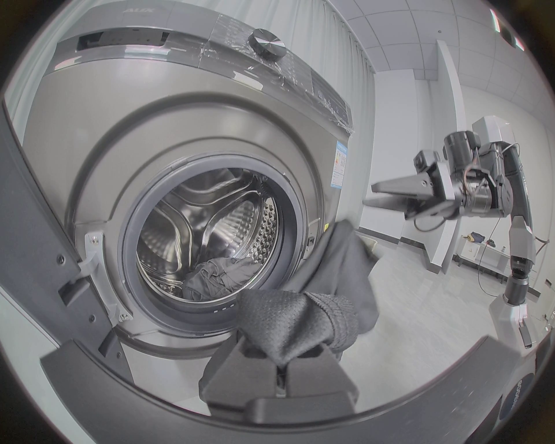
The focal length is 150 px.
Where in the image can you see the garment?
(341, 272)

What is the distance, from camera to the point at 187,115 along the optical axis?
0.133 metres

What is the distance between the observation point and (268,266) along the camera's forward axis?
0.376 meters

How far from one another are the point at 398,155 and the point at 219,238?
8.475ft

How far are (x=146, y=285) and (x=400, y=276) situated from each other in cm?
163.7

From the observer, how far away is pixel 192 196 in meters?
0.405

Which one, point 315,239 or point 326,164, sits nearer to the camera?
point 326,164

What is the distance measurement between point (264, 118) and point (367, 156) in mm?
2313

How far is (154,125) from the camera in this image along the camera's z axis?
11.5 cm

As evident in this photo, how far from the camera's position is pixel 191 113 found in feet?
0.443

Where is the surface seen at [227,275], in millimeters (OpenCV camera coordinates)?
(-131, 145, 374)

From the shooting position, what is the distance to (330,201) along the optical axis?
36.6 centimetres

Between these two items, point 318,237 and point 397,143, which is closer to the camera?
point 318,237

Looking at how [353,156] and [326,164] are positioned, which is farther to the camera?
[353,156]

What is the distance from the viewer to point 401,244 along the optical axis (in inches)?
77.21

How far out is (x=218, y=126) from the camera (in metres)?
0.162

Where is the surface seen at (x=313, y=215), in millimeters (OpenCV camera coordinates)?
(84, -13, 342)

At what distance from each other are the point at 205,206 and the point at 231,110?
0.333 metres
